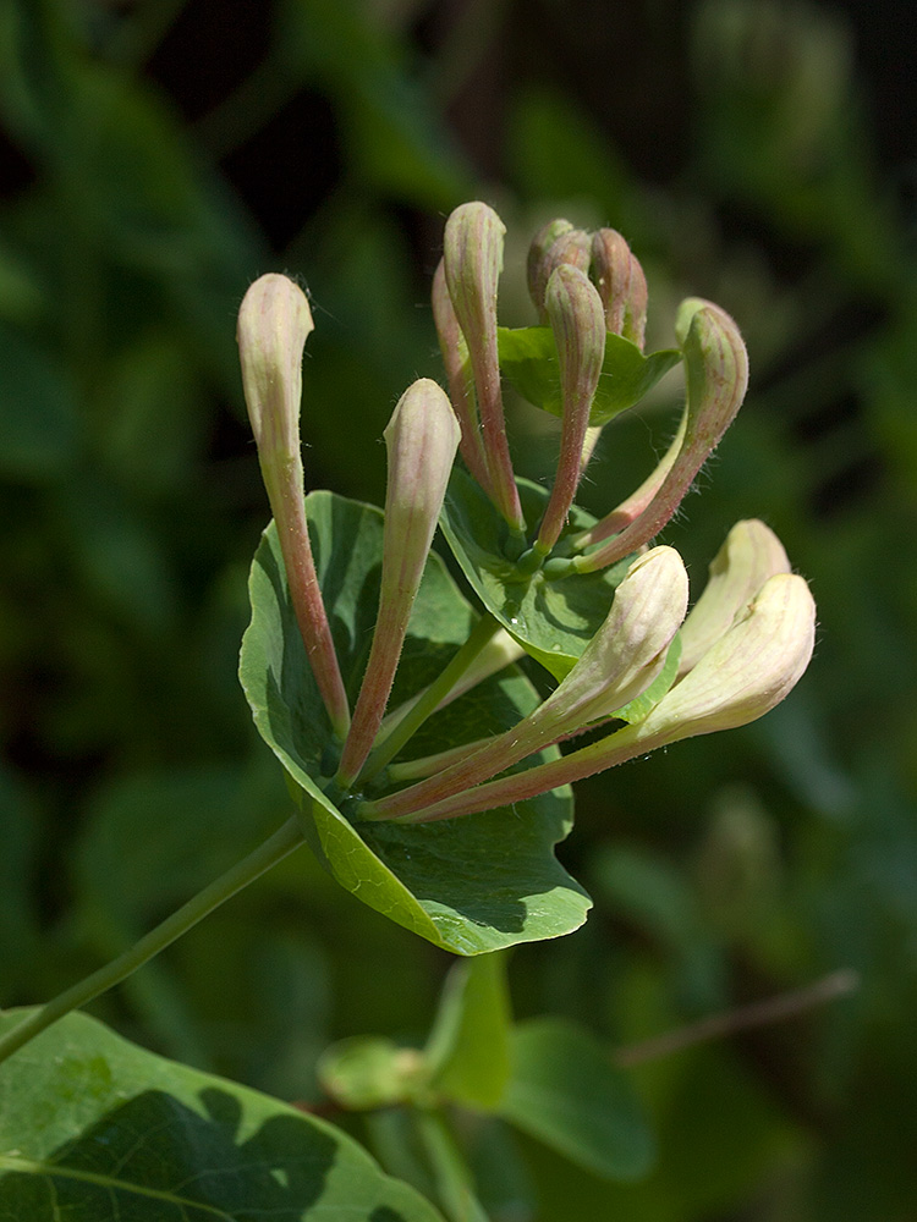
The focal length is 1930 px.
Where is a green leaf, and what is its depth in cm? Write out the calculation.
Location: (390, 858)
Opposite edges: (273, 528), (508, 942)
Apparent size = sqrt((508 - 273)^2 + (942 - 528)^2) = 476 px
Real size: about 3.3 cm
Depth = focal length * real size / apparent size = 1930 * 3.3 / 476 = 13.4 cm
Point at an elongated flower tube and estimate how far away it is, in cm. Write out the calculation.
Location: (281, 461)
Opposite edges: (263, 278), (340, 736)
Apparent size = sqrt((340 - 263)^2 + (736 - 278)^2) = 464 px
Real size: about 3.1 cm
Depth = focal length * real size / apparent size = 1930 * 3.1 / 464 = 12.9 cm
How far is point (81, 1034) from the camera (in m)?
0.145
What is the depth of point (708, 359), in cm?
13.1
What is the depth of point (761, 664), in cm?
12.6
